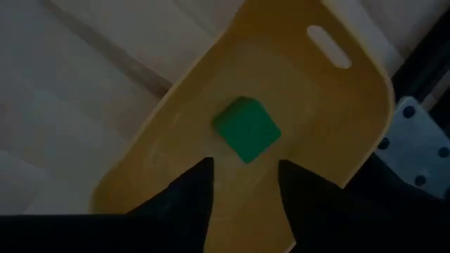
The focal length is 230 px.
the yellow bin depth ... 145 millimeters
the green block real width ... 38 millimeters
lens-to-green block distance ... 142 millimeters
